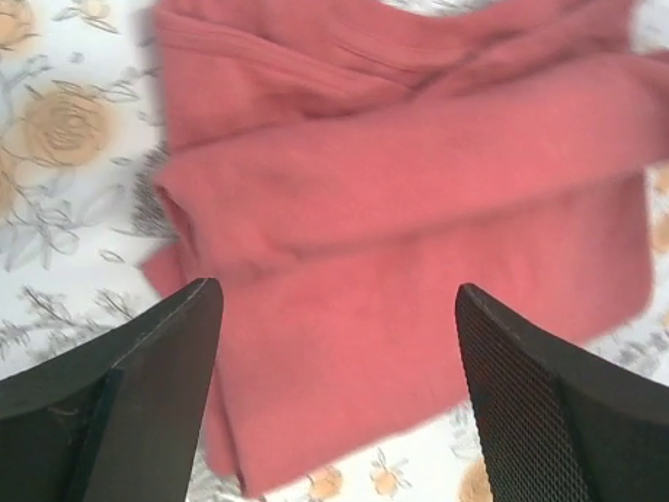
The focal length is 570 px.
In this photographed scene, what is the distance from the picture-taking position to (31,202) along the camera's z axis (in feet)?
0.667

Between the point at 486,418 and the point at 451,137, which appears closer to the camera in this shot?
the point at 486,418

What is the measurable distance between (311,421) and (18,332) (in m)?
0.119

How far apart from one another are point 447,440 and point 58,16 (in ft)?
0.936

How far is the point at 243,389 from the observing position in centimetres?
22.6

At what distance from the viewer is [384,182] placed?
208mm

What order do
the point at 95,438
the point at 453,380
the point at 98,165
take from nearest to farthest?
the point at 95,438
the point at 98,165
the point at 453,380

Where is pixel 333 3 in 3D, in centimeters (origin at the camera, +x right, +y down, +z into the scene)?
(0.0, -10.0, 22.5)

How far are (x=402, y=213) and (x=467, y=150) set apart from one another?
3.7 cm

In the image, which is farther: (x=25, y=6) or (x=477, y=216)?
(x=477, y=216)

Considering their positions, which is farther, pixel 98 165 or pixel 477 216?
pixel 477 216

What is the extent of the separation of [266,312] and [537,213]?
0.467ft

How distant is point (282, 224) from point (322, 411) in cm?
8.7

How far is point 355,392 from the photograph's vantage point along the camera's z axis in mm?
245

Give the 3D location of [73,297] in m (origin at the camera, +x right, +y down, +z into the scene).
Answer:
(-0.099, 0.018, 0.218)

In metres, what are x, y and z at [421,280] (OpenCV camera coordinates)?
(0.038, 0.012, 0.250)

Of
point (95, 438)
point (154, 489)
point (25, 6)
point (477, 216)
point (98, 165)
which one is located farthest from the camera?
point (477, 216)

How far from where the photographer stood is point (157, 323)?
0.110 m

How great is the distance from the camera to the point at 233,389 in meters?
0.224

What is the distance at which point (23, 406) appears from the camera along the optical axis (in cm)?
7.0

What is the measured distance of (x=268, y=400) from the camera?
0.231m

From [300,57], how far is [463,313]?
129 mm

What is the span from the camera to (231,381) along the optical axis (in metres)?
0.223
